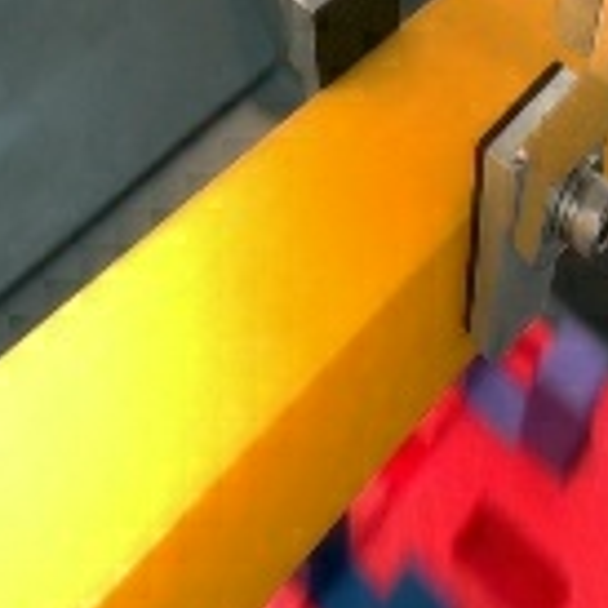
> does point [11, 28] sit further than 250 mm away from the lens
True or false?
true
> In this picture, how far from the camera is point [450, 161]? Answer in millimetres.
138 mm
> Looking at this photo, what's the depth of point [406, 113]? Answer in millimetres.
148 mm
> Give me the range from the camera to point [463, 299]. Answer in millimetres.
139 mm
> distance from camera to point [130, 588]? Answer in millimetres.
98 mm
> Tell me which of point [494, 175] and point [201, 166] is more distant from the lens.
point [201, 166]
